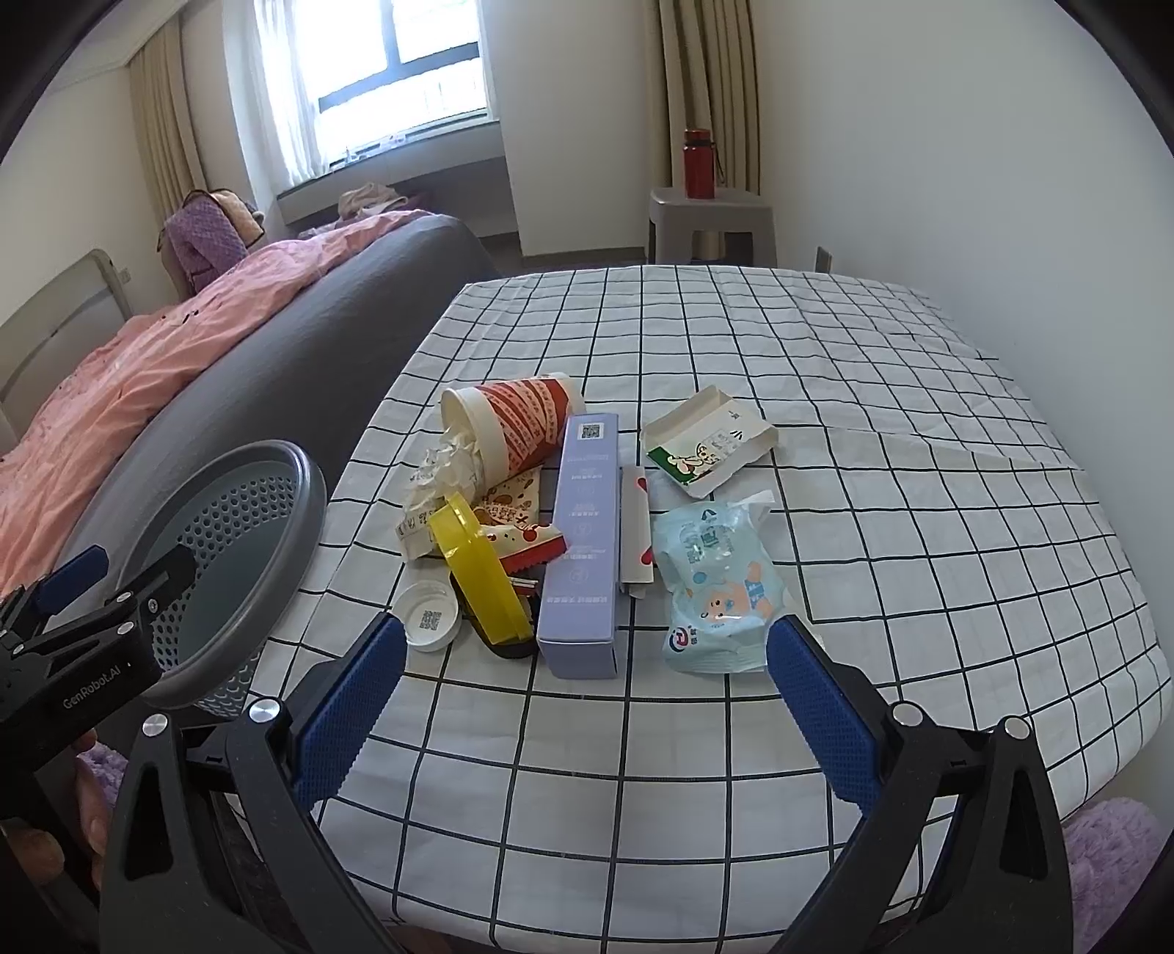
Give a pixel on a lilac box, and its distance along the optical axis in inches.
Answer: (582, 544), 8.2 inches
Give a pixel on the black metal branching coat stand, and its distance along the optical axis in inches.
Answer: Not in the image.
How far does the camera sit from the tipped paper cup (inches)?
Answer: ~10.3 inches.
Find the checked table and give the pixel.
Answer: (916, 453)
